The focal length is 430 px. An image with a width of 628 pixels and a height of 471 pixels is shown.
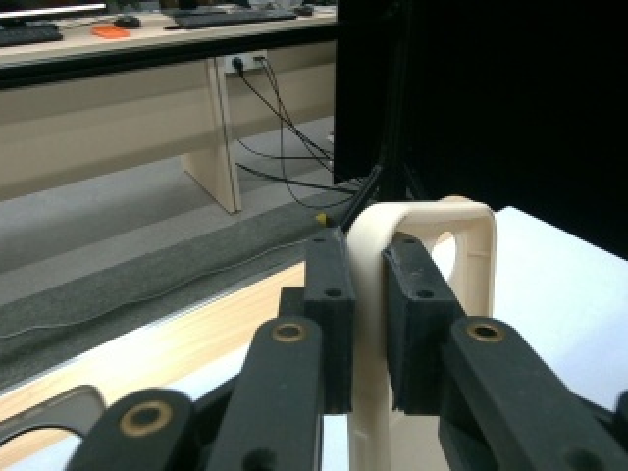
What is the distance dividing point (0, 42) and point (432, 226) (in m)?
1.58

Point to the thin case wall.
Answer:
(420, 236)

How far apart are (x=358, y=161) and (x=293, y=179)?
0.54m

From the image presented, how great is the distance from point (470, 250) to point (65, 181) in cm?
159.9

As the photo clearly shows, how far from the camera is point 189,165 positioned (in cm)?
211.5

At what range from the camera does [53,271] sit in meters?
1.59

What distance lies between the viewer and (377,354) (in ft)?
0.31

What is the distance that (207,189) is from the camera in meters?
2.02

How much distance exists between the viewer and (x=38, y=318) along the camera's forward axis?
54.81 inches

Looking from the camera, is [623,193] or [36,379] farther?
[623,193]

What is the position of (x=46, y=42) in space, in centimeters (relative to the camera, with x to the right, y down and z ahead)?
(-80.2, -58.0, 128.7)

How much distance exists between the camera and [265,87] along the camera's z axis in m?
1.64

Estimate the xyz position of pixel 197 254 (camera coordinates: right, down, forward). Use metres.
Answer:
(-0.446, 0.071, 1.644)

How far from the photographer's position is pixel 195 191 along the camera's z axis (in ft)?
6.71

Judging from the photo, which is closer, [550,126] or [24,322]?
[550,126]

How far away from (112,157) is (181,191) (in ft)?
1.85

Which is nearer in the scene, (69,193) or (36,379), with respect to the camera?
(36,379)

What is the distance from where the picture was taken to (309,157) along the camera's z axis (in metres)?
2.28
